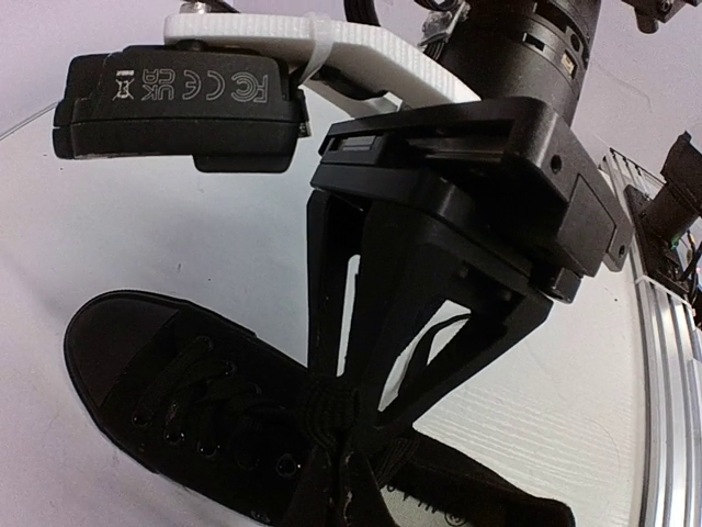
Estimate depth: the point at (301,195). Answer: 30.6 cm
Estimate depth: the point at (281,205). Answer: 29.4 cm
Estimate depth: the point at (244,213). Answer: 28.1 cm
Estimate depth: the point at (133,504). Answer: 13.7 cm
